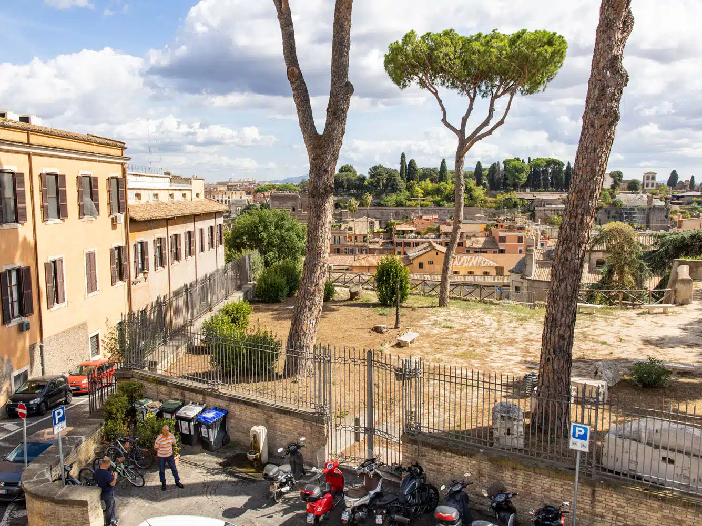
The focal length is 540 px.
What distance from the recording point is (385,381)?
10214 mm

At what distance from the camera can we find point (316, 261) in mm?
13465

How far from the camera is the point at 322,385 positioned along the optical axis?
10.0 metres

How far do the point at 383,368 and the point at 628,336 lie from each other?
12122 mm

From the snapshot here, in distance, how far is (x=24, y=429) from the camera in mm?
9038

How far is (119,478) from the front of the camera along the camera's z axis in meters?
9.88

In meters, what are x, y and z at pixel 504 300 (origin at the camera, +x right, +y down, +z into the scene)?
(7.79, 1.92, 27.46)

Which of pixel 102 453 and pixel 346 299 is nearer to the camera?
pixel 102 453

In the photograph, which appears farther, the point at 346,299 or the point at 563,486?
the point at 346,299

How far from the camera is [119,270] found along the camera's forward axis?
21.8 m

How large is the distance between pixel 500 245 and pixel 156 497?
67.1 meters

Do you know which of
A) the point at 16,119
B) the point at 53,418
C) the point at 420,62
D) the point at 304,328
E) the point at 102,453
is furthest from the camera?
the point at 420,62

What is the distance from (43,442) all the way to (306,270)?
663 cm

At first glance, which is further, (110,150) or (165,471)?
(110,150)

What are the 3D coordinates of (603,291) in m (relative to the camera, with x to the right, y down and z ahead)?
(11.20, 1.26, 24.00)

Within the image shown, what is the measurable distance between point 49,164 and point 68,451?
36.7ft

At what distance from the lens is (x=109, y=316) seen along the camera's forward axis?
2080 cm

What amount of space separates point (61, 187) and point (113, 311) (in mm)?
5396

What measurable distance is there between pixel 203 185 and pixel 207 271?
18.2m

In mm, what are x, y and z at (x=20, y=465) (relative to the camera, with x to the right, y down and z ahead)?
(-6001, 3684, 9786)

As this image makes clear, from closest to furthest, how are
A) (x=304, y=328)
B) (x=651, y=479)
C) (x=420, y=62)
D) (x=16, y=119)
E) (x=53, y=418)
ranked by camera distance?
(x=651, y=479)
(x=53, y=418)
(x=304, y=328)
(x=16, y=119)
(x=420, y=62)

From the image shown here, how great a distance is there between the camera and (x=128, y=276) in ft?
72.9

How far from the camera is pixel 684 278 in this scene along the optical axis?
21934 mm
